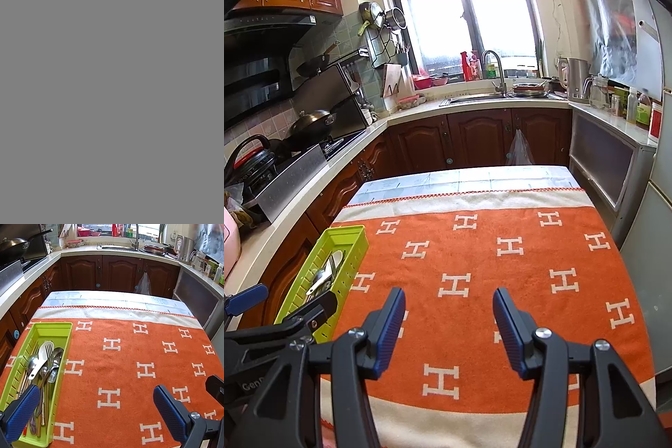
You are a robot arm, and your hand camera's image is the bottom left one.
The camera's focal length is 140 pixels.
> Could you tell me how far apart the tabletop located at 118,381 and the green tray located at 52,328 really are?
22.6 cm
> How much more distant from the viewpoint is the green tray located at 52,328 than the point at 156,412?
11.3 cm
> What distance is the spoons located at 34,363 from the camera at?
27.2 cm
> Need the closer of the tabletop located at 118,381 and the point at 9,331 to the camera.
the tabletop located at 118,381
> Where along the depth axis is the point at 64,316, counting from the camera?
43.5 cm
